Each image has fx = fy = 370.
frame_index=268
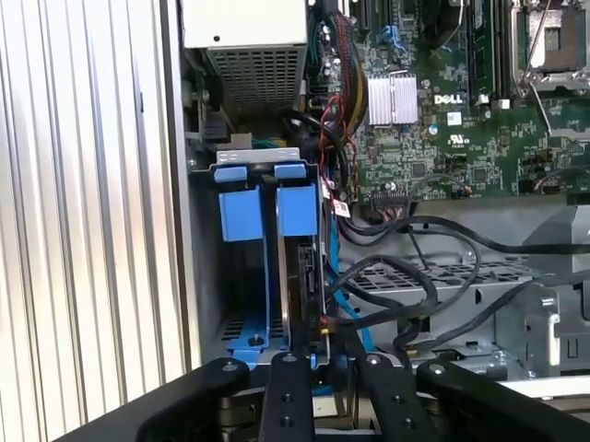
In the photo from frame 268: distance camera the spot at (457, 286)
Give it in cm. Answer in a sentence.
In camera coordinates, the spot at (457, 286) has a depth of 26 cm.
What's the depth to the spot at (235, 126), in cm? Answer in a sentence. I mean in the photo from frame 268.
The z-distance from the camera to the spot at (235, 126) is 29 cm.
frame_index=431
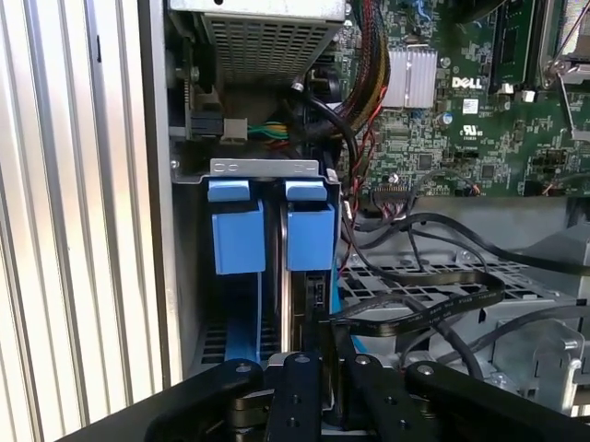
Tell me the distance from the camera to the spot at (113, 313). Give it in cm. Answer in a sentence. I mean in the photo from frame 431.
In camera coordinates, the spot at (113, 313) has a depth of 31 cm.
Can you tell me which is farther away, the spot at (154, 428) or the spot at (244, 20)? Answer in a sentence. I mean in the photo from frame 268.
Of the spot at (154, 428) and the spot at (244, 20), the more distant from the viewpoint is the spot at (244, 20).
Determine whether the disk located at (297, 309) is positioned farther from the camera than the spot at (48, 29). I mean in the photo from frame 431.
No
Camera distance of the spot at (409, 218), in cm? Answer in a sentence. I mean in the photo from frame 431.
The z-distance from the camera to the spot at (409, 218) is 30 cm.
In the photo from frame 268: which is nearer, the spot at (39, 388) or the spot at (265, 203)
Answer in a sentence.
Weighing the spot at (39, 388) against the spot at (265, 203) for camera distance, the nearer is the spot at (265, 203).
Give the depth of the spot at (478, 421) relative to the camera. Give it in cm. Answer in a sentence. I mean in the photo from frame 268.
Looking through the camera, the spot at (478, 421) is about 9 cm away.
